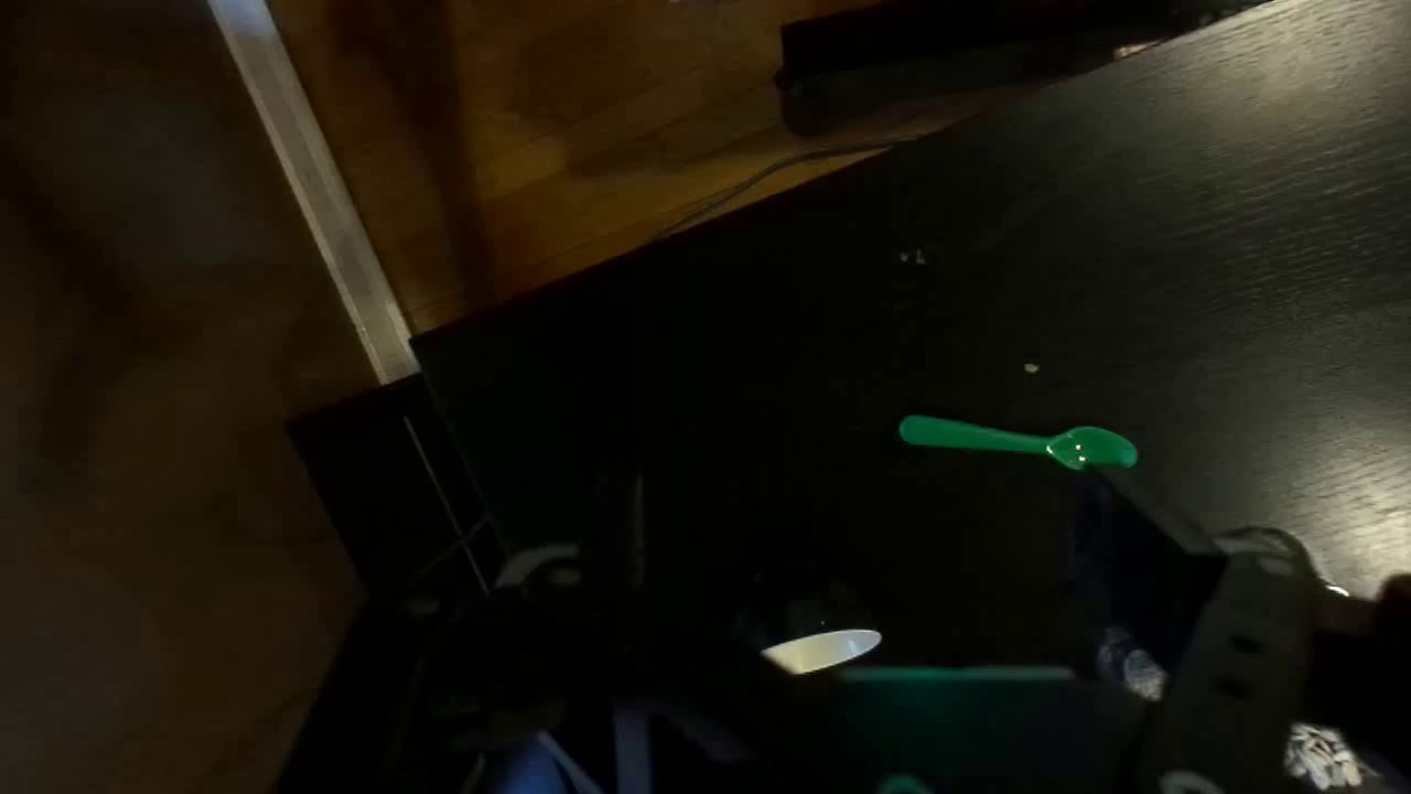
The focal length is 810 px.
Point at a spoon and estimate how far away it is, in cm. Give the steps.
Location: (1085, 448)
Edge pixels: (902, 436), (1136, 451)
Apparent span = √((1136 - 902)² + (451 - 436)²) = 234 px
Real span ≈ 16.0 cm
Distance = focal length × real span / apparent span = 810 × 16.0 / 234 = 55.4 cm
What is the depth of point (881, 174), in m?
0.562
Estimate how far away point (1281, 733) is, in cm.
7.9
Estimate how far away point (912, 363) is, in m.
0.591
